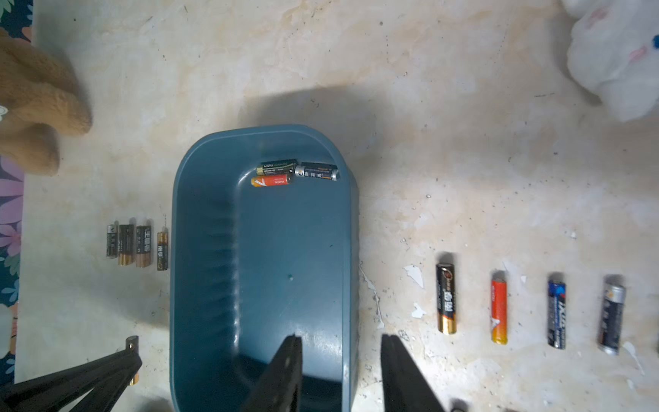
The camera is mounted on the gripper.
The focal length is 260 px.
Which is more close to camera, point <54, 262> or point <361, 123>? point <361, 123>
Which is at a greater distance from the camera, the shallow teal plastic storage box located at <194, 257> or point <575, 116>? shallow teal plastic storage box located at <194, 257>
does the camera sit more than 30 inches from point <102, 102>
Return a boolean. false
Camera distance of point <346, 83>? Measure in inches. No need to be exact. Just the number. 9
How far does the camera sit from point <162, 102>? Measure in inches. No need to be exact. Just the number. 13
Tell me if point <292, 105> is nearer to the camera than 20 inches. Return a boolean. true
I'd like to know the distance between the shallow teal plastic storage box located at <194, 257> and point <346, 83>. Measure in inches. No need to be exact. Just the number. 8
